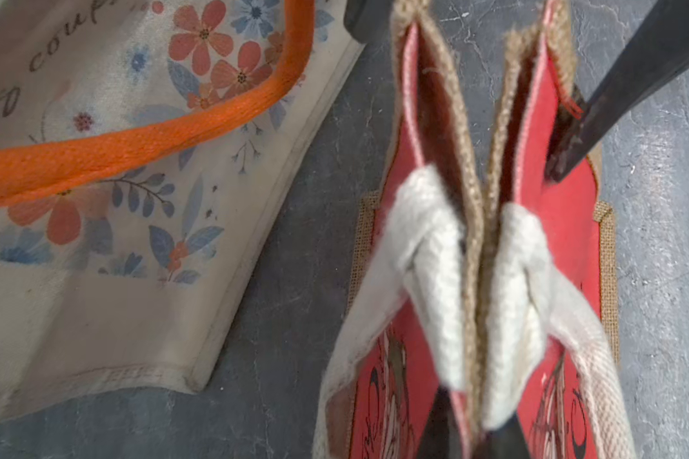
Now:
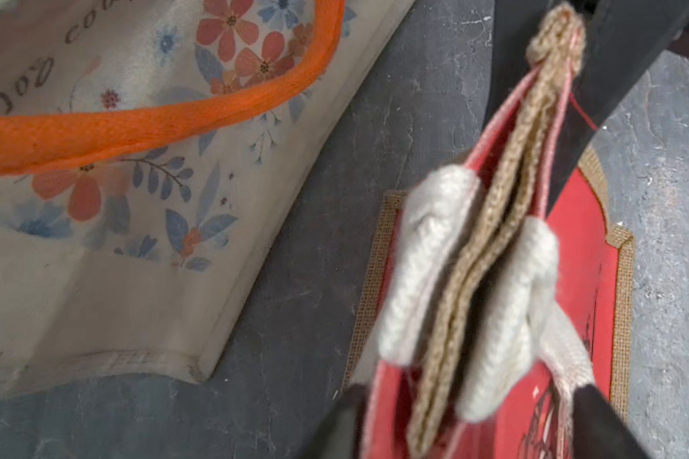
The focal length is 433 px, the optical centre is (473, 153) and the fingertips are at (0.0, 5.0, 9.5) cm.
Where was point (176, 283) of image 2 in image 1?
[165, 298]
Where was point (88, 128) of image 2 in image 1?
[53, 158]
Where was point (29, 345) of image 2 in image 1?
[17, 370]
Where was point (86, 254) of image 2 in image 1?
[69, 277]
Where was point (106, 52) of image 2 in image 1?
[75, 76]
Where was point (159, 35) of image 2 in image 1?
[130, 54]
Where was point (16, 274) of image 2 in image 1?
out of view
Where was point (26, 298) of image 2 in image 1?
[10, 324]
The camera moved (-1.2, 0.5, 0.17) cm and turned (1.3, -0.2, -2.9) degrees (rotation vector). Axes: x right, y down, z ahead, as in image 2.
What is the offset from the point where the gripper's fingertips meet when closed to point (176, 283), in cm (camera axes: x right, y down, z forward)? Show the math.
Match in image 1: (165, 298)
Lens distortion: small
Without the rotation = (165, 298) rotated by (-1.3, 0.2, 2.9) degrees = (158, 293)
Parallax in x = 158 - 176 = -18 px
Pixels from centre = 158 - 473 = -315 px
Depth = (focal length × move right - pixels from centre × move ahead) / parallax = (433 × (-1.2) - (-315) × 0.17) / (-18) = (-519.6 - (-53.55)) / (-18) = -466.05 / (-18) = 25.9 cm
Right of the camera ≈ -17.8 cm
Down from the camera ≈ 7.3 cm
From the fingertips = (right, down, depth) - fingertips = (-17.8, 7.3, 25.9) - (0.0, 5.0, 9.5) = (-17.8, 2.3, 16.4) cm
Between the fingers? no
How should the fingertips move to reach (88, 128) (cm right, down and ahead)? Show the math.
Match in image 1: (53, 158)
Lens distortion: small
Without the rotation = (53, 158) rotated by (-1.3, 0.2, 2.9) degrees = (56, 147)
Parallax in x = 56 - 88 = -32 px
Pixels from centre = 56 - 473 = -417 px
Depth = (focal length × move right - pixels from centre × move ahead) / parallax = (433 × (-1.2) - (-417) × 0.17) / (-32) = (-519.6 - (-70.89)) / (-32) = -448.71 / (-32) = 14.0 cm
Right of the camera = (x - centre x) × depth / focal length = (88 - 473) × 14.0 / 433 = -12.4 cm
Down from the camera = (y - centre y) × depth / focal length = (128 - 153) × 14.0 / 433 = -0.8 cm
From the fingertips = (right, down, depth) - fingertips = (-12.4, -0.8, 14.0) - (0.0, 5.0, 9.5) = (-12.4, -5.8, 4.5) cm
Between the fingers? no
